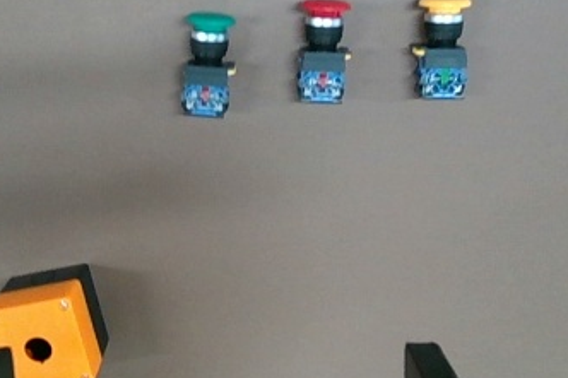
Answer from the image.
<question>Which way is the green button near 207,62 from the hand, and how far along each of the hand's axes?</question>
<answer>Left 21 mm / up 60 mm / forward 357 mm</answer>
